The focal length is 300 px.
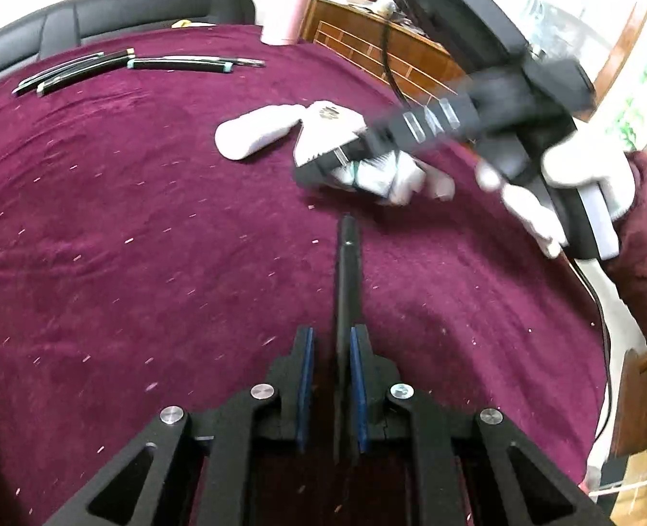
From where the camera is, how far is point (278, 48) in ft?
1.34

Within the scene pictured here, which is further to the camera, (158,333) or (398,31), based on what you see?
(398,31)

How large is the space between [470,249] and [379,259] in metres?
0.09

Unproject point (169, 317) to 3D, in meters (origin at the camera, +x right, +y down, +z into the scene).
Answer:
(-0.075, 0.026, 0.129)

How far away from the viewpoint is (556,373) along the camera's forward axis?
17.5 centimetres

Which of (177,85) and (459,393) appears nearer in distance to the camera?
(459,393)

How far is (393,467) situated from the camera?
0.12 m

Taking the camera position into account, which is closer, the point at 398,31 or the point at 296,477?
the point at 296,477

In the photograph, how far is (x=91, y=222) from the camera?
0.465 ft

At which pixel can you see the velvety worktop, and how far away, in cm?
(135,224), 15.2 cm

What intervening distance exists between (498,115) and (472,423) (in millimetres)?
116

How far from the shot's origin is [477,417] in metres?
0.06

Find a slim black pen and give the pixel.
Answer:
[347, 286]

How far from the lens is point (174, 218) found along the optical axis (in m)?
0.16

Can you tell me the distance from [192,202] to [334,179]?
0.09 meters

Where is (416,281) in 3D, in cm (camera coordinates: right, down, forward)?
(6.1, 1.2, 18.8)

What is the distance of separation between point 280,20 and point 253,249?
0.47m

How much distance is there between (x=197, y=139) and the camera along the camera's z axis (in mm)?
212

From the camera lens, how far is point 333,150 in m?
0.15
